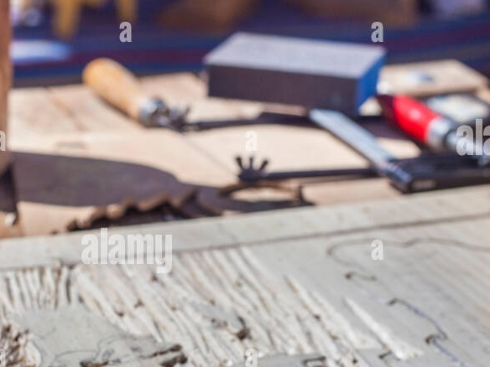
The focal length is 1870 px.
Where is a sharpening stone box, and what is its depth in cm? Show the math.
Pixel: (293, 72)
Edges: (205, 63), (377, 77)
Size in pixels = √((377 − 205)² + (77 − 63)²) = 173 px
Real size ≈ 13.7 cm
Distance = focal length × real size ÷ size in pixels = 1870 × 13.7 ÷ 173 = 148.1 cm
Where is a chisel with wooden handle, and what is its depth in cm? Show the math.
Pixel: (143, 102)
Edges: (82, 74), (251, 123)
Size in pixels = √((251 − 82)² + (123 − 74)²) = 176 px
Real size ≈ 14.5 cm
Distance = focal length × real size ÷ size in pixels = 1870 × 14.5 ÷ 176 = 154.1 cm
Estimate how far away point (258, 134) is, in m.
1.480
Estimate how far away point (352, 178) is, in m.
1.406
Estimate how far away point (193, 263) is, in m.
1.257
